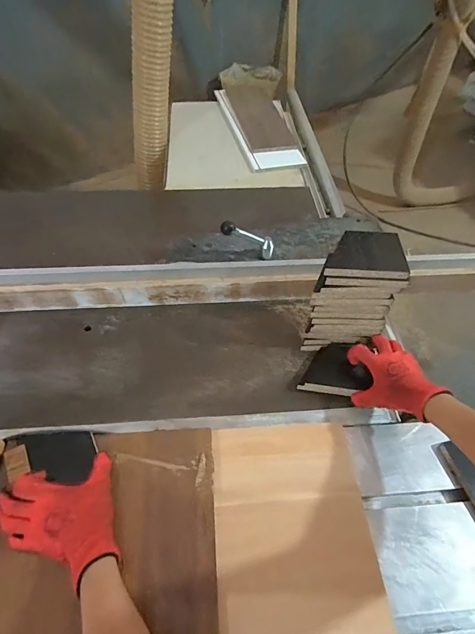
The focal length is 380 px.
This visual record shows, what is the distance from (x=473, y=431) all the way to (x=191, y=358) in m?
0.47

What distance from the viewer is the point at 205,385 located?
0.70m

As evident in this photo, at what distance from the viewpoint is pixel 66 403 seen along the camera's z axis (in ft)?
2.18

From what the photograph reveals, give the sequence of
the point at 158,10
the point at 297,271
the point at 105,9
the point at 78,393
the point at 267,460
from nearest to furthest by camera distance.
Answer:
1. the point at 267,460
2. the point at 78,393
3. the point at 297,271
4. the point at 158,10
5. the point at 105,9

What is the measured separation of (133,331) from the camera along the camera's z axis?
763mm

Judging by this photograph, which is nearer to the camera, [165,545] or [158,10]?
[165,545]

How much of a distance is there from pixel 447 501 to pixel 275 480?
0.905 ft

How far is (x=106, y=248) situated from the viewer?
0.99m

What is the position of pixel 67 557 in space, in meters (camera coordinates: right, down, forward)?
(-0.214, 0.302, 0.472)

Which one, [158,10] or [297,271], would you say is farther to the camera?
[158,10]

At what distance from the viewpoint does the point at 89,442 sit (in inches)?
23.06

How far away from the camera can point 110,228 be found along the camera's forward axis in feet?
3.29

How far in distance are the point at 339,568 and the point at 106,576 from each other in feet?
1.00

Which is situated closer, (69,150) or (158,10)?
(158,10)

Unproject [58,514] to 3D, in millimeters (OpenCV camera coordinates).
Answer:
(-234, 259, 492)

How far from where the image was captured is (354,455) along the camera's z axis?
1.998 ft

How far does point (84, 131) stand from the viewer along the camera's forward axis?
7.600 ft

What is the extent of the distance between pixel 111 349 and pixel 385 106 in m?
2.09

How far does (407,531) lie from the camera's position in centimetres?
55.7

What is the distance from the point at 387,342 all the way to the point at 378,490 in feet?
0.81

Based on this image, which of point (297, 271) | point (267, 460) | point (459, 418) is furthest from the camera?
point (297, 271)

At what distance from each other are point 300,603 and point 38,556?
0.34 meters

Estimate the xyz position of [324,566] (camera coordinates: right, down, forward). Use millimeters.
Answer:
(119, 344, 518)
